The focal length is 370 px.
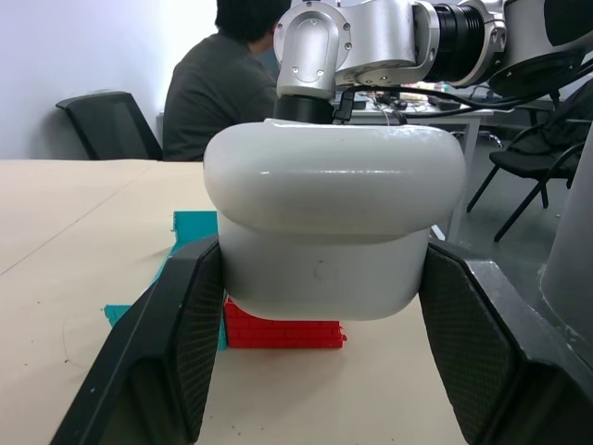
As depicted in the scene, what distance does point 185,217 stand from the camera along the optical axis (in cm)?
33.5

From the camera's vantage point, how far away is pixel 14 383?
211mm

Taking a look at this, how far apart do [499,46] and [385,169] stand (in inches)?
11.20

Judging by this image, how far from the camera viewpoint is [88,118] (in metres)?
0.88

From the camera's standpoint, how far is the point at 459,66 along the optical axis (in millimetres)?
293

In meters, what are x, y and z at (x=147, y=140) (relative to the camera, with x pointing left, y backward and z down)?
(0.426, -1.042, -0.238)

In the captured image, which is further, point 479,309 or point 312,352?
point 312,352

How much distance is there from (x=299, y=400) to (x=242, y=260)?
5.86 inches

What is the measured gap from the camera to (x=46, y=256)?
0.35 m

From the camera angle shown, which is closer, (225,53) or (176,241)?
(176,241)

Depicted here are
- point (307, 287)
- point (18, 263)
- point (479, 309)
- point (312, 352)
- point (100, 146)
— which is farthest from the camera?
point (100, 146)

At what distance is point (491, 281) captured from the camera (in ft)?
0.23

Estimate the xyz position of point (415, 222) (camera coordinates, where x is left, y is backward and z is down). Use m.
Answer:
(-0.025, -0.076, 0.000)

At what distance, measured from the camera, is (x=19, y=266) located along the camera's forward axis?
33.0 cm

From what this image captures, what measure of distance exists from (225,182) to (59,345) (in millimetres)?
236

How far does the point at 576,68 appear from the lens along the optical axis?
27.6 centimetres

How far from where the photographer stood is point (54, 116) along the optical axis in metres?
0.91

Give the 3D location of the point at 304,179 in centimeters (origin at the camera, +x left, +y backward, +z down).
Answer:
(-0.2, -7.1, -0.8)

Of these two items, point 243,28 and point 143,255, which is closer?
point 143,255

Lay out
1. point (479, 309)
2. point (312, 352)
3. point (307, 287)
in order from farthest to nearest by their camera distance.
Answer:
point (312, 352)
point (307, 287)
point (479, 309)

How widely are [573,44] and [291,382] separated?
29.9 cm

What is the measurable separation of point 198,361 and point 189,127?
3.052 feet

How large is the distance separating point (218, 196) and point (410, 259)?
0.150 feet
